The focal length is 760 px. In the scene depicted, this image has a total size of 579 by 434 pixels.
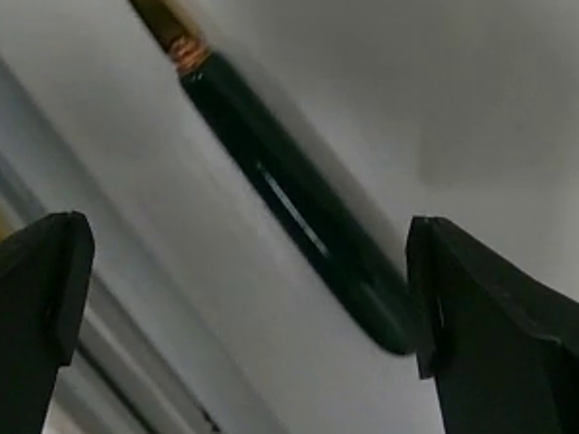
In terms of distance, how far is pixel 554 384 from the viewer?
8.0 centimetres

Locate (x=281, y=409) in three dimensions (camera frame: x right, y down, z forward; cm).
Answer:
(-0.2, 4.9, 20.1)

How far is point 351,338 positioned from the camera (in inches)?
7.30

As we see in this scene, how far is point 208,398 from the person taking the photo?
20.2 cm

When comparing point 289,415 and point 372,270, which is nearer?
point 372,270

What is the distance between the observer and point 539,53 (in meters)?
0.14

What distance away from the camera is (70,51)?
0.15 meters

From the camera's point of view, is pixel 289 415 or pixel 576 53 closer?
pixel 576 53

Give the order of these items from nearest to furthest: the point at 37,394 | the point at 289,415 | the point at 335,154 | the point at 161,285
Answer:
the point at 37,394
the point at 335,154
the point at 161,285
the point at 289,415

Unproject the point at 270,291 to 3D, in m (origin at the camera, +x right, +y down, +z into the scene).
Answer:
(-0.005, 0.017, 0.180)

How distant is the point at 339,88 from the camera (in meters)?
0.15

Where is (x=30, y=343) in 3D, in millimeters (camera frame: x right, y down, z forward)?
(-43, 21, 126)

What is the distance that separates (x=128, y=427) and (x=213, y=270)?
0.199ft

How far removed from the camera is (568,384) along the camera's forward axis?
77mm

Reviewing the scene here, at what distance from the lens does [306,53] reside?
0.478ft

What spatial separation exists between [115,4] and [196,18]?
0.02 meters

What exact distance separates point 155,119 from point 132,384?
0.08 m

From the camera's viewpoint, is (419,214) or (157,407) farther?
(157,407)

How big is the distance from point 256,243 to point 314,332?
2.9cm

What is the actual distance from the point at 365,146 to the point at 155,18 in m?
0.05

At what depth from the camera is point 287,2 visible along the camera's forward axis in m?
0.14

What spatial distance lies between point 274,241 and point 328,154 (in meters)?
0.03

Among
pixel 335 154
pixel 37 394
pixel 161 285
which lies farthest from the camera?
pixel 161 285
